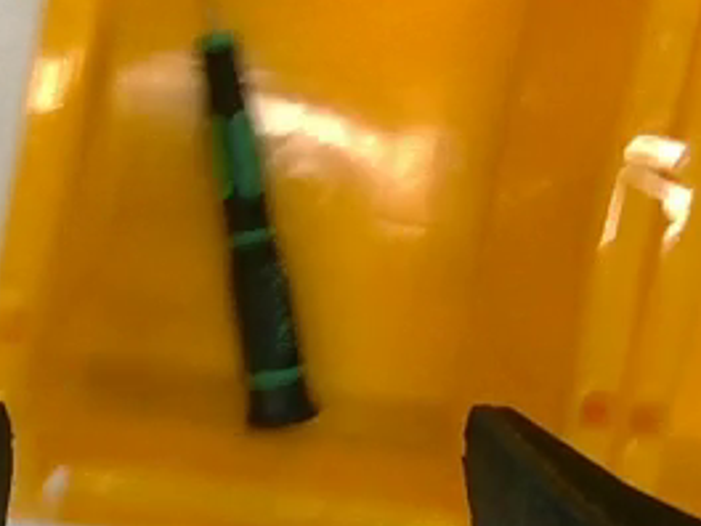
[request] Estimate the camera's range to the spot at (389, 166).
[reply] 10.6 inches
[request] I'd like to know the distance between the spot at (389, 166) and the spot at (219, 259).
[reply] 1.9 inches
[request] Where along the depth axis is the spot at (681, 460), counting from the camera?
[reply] 11.4 inches
